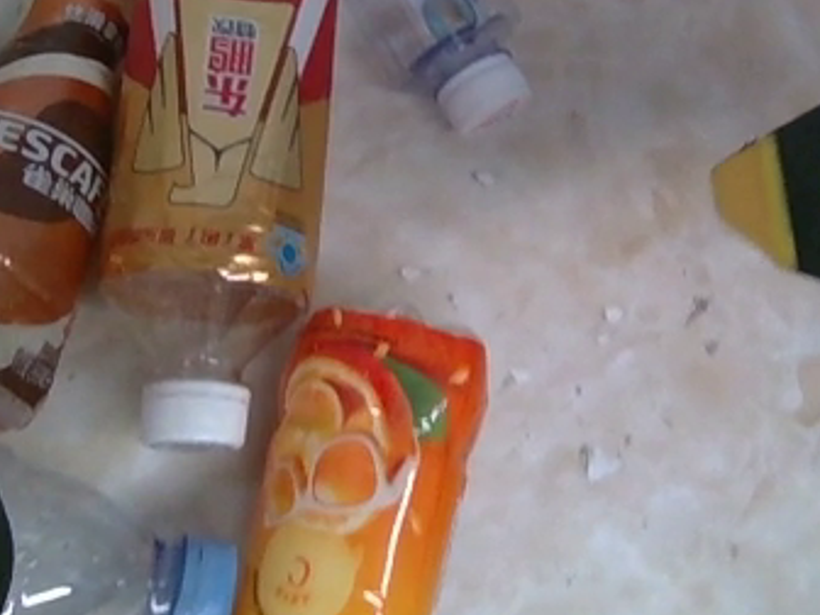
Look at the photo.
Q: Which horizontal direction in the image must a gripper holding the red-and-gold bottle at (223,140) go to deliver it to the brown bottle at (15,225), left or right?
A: left
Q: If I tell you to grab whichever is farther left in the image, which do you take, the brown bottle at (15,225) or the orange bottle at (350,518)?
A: the brown bottle
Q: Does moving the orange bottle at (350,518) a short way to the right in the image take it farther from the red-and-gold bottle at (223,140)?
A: yes
